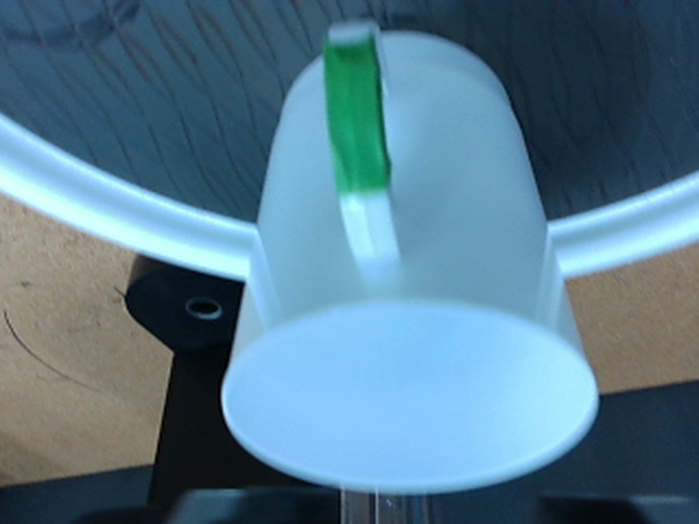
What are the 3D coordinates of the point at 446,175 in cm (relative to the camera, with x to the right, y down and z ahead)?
(1.7, -1.6, 12.9)

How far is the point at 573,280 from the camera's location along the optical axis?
0.546 meters

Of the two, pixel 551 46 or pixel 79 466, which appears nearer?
pixel 551 46

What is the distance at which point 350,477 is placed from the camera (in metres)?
0.147

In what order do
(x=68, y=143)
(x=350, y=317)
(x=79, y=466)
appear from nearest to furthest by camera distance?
(x=350, y=317) < (x=68, y=143) < (x=79, y=466)

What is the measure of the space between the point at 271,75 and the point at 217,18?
1.9 cm

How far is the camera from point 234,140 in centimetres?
18.8

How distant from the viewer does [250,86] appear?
0.175m

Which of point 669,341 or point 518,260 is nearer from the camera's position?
point 518,260

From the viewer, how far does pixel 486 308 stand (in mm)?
108

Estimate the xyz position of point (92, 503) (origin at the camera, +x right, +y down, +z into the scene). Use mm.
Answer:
(-348, 315, 875)

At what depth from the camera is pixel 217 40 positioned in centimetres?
16.4

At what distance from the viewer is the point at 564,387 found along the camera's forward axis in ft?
0.415

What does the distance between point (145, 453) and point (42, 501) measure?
19.4 centimetres

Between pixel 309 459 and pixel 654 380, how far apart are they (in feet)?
2.070

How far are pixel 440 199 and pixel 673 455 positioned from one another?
25.36 inches

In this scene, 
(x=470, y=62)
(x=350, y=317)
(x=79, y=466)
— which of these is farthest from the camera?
(x=79, y=466)

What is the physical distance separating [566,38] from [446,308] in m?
0.091

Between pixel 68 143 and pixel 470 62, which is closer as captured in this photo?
pixel 470 62

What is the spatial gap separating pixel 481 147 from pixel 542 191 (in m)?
0.069

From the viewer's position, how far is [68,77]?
0.172 metres

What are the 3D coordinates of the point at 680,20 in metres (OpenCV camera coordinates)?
(0.075, -0.057, 0.158)

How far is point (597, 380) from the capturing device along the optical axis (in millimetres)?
687
